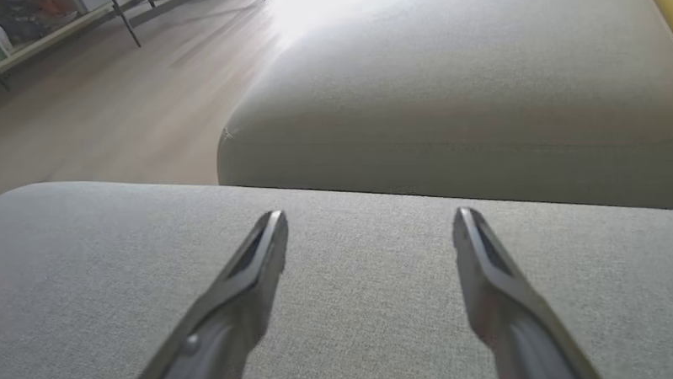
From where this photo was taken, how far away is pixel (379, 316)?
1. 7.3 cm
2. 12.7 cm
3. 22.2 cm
3.
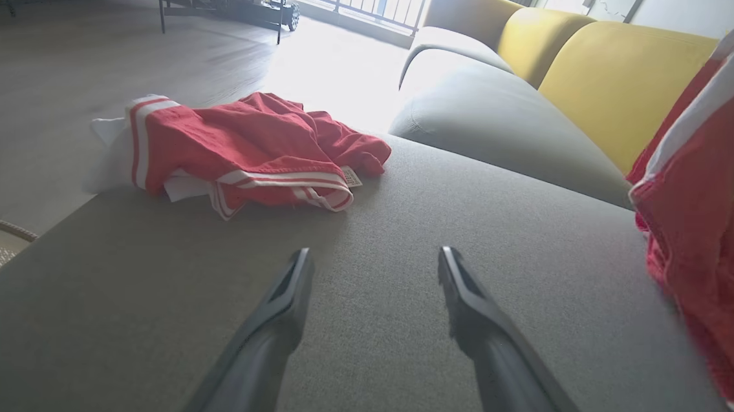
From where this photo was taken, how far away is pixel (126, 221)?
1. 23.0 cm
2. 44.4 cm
1.
